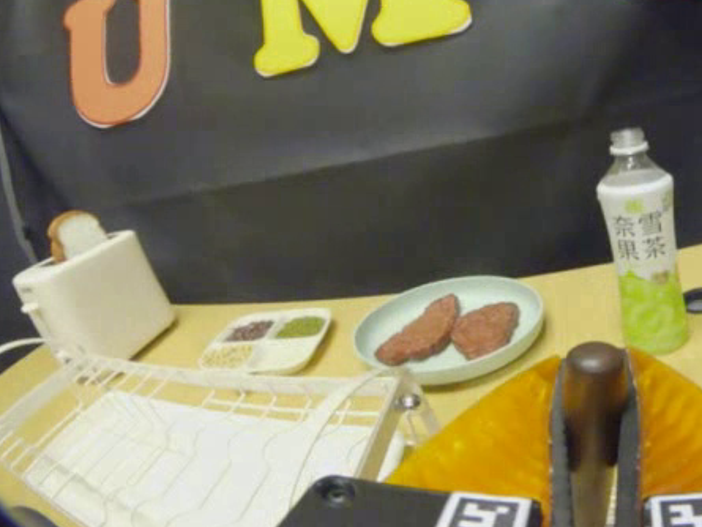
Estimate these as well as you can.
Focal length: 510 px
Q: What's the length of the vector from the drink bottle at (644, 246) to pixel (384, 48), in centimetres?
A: 53.8 cm.
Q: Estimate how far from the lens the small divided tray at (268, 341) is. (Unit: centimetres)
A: 61.8 cm.
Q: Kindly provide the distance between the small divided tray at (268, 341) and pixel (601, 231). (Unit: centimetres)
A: 50.7 cm.
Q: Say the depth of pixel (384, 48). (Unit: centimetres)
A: 70.2 cm.
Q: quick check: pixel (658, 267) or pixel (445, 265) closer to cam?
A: Pixel (658, 267).
